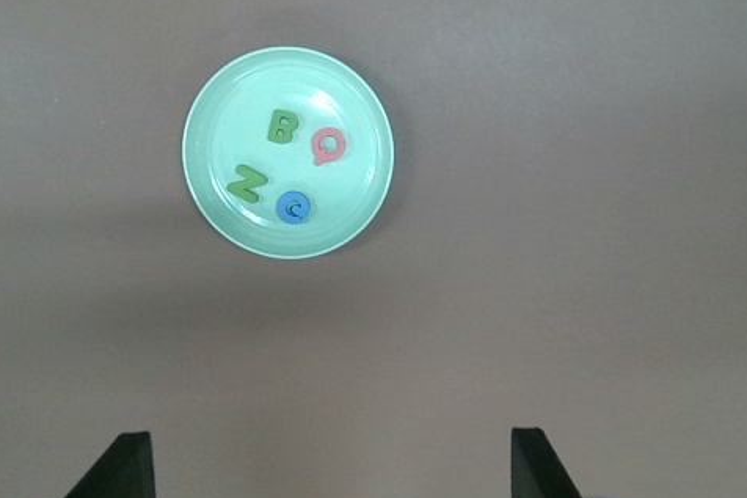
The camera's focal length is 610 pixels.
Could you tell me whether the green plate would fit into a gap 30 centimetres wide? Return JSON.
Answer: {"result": true}
